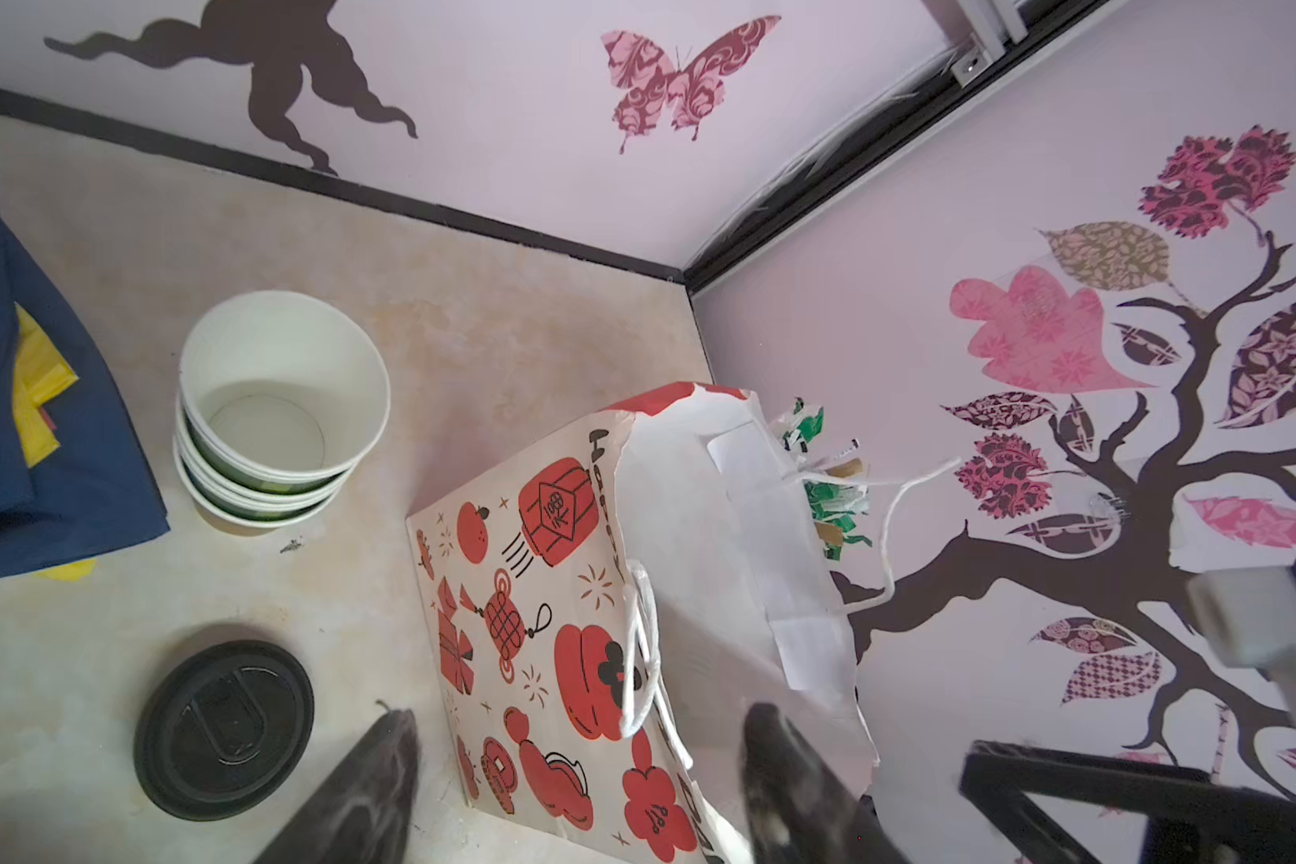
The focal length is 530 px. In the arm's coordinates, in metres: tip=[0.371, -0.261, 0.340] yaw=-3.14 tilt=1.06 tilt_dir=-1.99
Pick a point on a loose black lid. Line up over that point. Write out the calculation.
Loose black lid: at (225, 729)
Going straight down, the gripper lands at: (268, 724)
Offset right in the image ≈ -0.021 m
Offset up in the image ≈ -0.002 m
Image right, in the arm's axes = (cos(yaw), sin(yaw)) = (cos(-3.14), sin(-3.14)) = (-1.000, -0.002)
Image up, in the arm's axes = (-sin(yaw), cos(yaw)) = (0.002, -1.000)
Move = offset right · image right + offset up · image up = -0.021 · (-1.000, -0.002) + (-0.002) · (0.002, -1.000) = (0.021, 0.002) m
Target = tip + move = (0.371, -0.261) + (0.021, 0.002) = (0.392, -0.259) m
Length of the move = √(0.021² + 0.002²) = 0.021 m
Already lined up (within 0.02 m)? 0.021 ≥ 0.02, so no
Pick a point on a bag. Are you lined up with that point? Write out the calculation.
Bag: at (548, 645)
Going straight down, the gripper lands at: (268, 724)
Offset right in the image ≈ 0.110 m
Offset up in the image ≈ 0.036 m
Image right, in the arm's axes = (cos(yaw), sin(yaw)) = (cos(-3.14), sin(-3.14)) = (-1.000, -0.002)
Image up, in the arm's axes = (-sin(yaw), cos(yaw)) = (0.002, -1.000)
Move = offset right · image right + offset up · image up = 0.110 · (-1.000, -0.002) + 0.036 · (0.002, -1.000) = (-0.110, -0.036) m
Target = tip + move = (0.371, -0.261) + (-0.110, -0.036) = (0.261, -0.297) m
Length of the move = √((-0.110)² + (-0.036)²) = 0.116 m
Lined up (within 0.02 m)? 0.116 ≥ 0.02, so no
